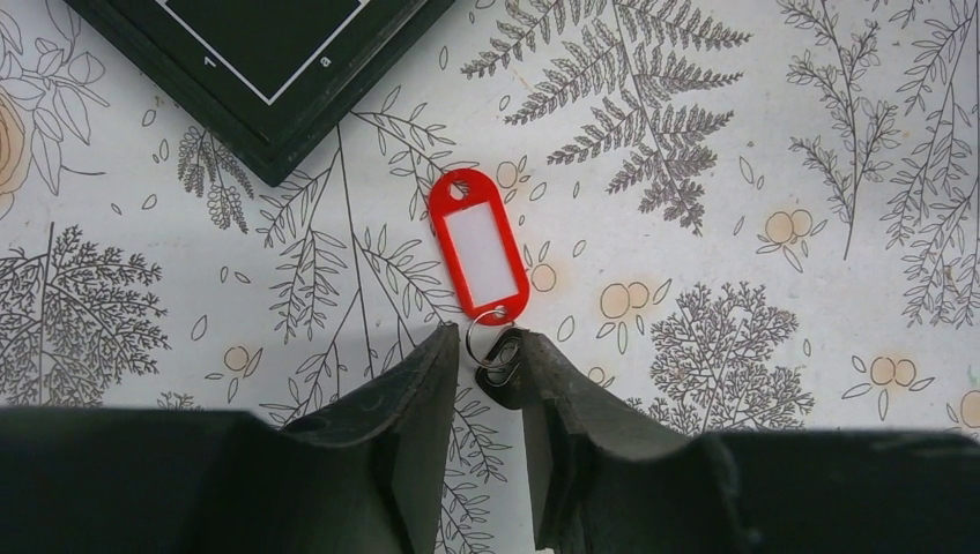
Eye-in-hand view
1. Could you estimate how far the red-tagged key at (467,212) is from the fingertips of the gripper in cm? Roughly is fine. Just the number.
4
